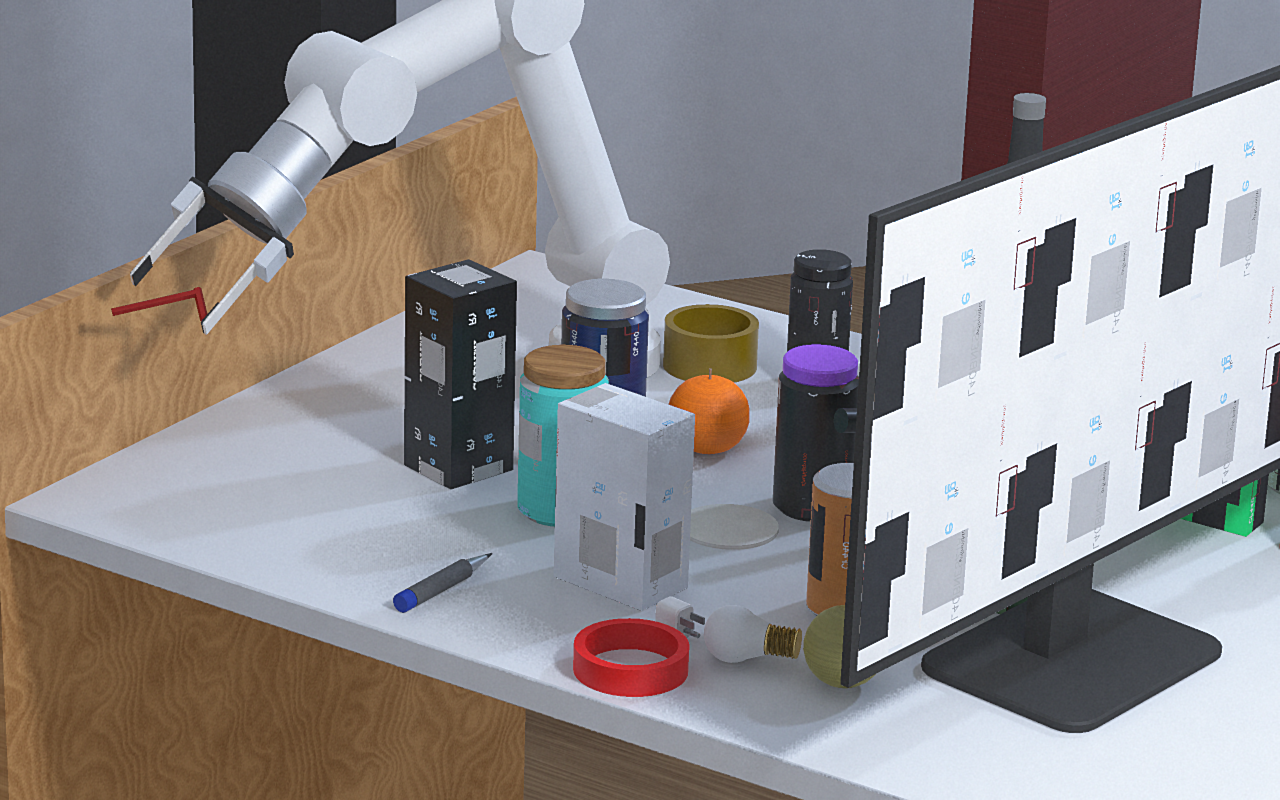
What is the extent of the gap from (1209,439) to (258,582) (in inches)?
31.93

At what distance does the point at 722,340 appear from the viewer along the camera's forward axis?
11.152 feet

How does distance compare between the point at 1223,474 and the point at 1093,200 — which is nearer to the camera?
the point at 1093,200

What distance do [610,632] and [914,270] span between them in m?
0.484

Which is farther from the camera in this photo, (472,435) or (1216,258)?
(472,435)

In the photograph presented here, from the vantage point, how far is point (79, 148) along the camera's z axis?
5.742 meters

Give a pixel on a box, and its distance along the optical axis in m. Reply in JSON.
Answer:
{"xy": [623, 495], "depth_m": 2.922}

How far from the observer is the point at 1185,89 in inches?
179.81

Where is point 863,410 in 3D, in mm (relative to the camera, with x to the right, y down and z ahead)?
(163, 8, 2555)

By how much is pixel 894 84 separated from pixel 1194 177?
3.440 metres

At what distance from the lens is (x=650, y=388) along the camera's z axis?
3401 millimetres

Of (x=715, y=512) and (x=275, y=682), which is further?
(x=275, y=682)

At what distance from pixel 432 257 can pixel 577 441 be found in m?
0.696

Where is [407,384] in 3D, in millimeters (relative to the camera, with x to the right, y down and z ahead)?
(-210, -14, 3177)

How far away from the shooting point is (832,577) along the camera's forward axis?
9.581ft

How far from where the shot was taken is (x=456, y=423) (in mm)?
3143

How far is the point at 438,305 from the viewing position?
3112 mm

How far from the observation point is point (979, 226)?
259.6 centimetres
